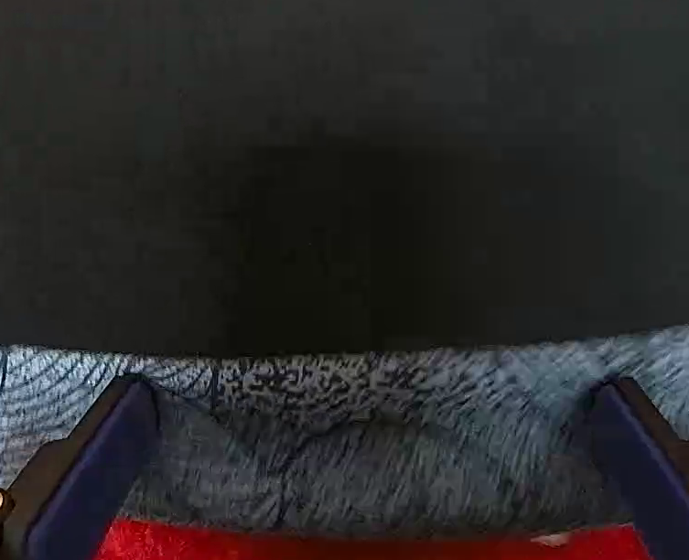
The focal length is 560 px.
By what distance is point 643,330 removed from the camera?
4.21 inches

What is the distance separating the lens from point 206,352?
0.359 feet

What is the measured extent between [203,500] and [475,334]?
65 millimetres

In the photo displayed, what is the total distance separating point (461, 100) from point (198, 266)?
7.0 centimetres

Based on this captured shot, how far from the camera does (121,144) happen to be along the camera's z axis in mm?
121

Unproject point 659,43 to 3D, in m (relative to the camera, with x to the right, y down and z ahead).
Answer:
(0.087, -0.064, 0.127)

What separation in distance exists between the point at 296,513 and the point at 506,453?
0.044m

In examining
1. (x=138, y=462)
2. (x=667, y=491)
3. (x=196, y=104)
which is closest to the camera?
(x=667, y=491)

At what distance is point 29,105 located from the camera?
0.125 m

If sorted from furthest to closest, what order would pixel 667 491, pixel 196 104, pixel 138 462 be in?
1. pixel 196 104
2. pixel 138 462
3. pixel 667 491

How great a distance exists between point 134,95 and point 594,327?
11.7 cm

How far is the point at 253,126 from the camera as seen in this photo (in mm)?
122

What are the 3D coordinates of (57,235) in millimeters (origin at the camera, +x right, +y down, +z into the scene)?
(-65, -9, 116)

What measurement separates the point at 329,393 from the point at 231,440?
0.074 feet

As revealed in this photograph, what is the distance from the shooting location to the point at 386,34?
0.425ft

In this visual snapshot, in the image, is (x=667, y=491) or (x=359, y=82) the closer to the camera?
(x=667, y=491)

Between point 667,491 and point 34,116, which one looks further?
point 34,116

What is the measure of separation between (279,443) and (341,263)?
0.125 ft

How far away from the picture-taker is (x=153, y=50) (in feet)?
0.421

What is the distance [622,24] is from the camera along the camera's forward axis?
0.130 metres

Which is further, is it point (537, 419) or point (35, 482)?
point (537, 419)

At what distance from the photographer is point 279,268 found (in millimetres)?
112

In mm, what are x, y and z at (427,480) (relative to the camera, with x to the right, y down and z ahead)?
(16, 40, 106)
